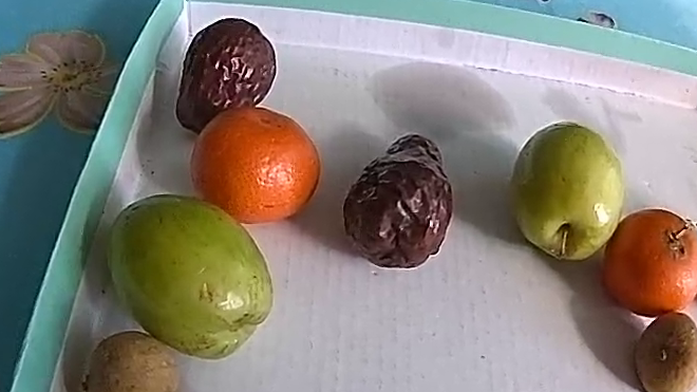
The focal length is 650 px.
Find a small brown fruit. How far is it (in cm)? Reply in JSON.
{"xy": [670, 355], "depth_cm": 16.0}
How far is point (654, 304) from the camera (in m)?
0.17
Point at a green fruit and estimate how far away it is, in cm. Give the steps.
Pixel: (189, 274)
Endpoints: (125, 209), (250, 334)
Apparent span = √((250 - 125)² + (334 - 209)²) = 177 px
True span ≈ 4.7 cm
Depth = focal length · true span / apparent span = 650 · 4.7 / 177 = 17.3 cm
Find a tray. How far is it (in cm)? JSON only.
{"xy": [382, 378], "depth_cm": 17.5}
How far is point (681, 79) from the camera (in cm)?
25.2
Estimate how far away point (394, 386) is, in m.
0.17
